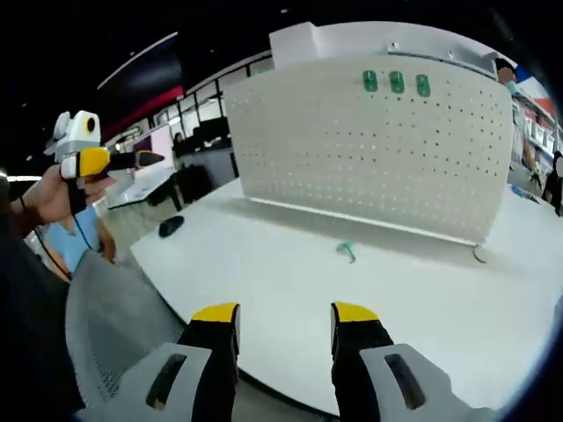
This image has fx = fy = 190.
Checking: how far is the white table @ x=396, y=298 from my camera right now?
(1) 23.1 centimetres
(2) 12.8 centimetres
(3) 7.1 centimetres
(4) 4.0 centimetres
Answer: (1) 23.1 centimetres
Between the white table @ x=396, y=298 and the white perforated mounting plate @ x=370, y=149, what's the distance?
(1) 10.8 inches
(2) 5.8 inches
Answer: (1) 10.8 inches
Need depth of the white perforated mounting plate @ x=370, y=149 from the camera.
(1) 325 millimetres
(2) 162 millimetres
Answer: (1) 325 millimetres
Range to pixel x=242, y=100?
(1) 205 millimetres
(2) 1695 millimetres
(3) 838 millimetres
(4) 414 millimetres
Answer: (4) 414 millimetres
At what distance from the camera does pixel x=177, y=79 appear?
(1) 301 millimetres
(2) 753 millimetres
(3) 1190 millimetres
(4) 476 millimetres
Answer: (4) 476 millimetres
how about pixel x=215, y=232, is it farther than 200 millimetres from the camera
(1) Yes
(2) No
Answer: (1) Yes
